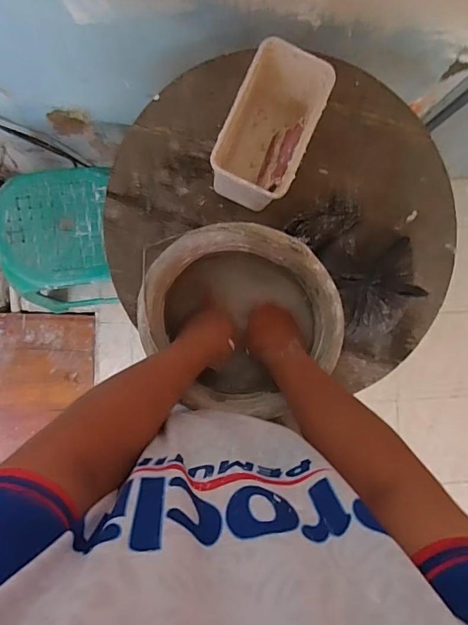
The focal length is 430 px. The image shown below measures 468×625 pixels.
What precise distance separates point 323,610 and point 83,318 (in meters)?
1.29

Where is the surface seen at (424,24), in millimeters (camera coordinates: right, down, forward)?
(325, -492, 739)

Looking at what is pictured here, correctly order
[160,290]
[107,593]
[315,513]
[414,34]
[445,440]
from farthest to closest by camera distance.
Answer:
[445,440] > [414,34] > [160,290] > [315,513] > [107,593]

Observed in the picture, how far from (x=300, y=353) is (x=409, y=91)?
0.75m

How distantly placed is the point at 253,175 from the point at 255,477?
500 mm

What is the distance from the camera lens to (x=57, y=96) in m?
0.95

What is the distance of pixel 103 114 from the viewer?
1.02 m

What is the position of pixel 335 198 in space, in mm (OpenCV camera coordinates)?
(160, -180, 683)

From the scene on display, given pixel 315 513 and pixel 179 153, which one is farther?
pixel 179 153

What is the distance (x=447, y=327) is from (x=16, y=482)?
1.58 meters

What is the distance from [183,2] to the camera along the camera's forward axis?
681 millimetres

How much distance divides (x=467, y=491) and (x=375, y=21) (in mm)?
1509

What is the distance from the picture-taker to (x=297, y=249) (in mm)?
552

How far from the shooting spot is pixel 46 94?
0.94 m

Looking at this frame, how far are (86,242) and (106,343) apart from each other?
1.752ft

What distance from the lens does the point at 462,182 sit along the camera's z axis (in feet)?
5.17

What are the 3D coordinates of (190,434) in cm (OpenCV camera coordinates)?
(-4.1, 11.5, 40.9)

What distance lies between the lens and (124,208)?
2.245 feet

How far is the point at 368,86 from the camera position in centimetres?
74.0

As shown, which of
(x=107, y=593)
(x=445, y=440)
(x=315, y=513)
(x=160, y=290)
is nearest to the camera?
(x=107, y=593)

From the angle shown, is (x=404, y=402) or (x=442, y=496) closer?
(x=442, y=496)

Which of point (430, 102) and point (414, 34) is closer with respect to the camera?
point (414, 34)

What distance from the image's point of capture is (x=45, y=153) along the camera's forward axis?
1239 mm
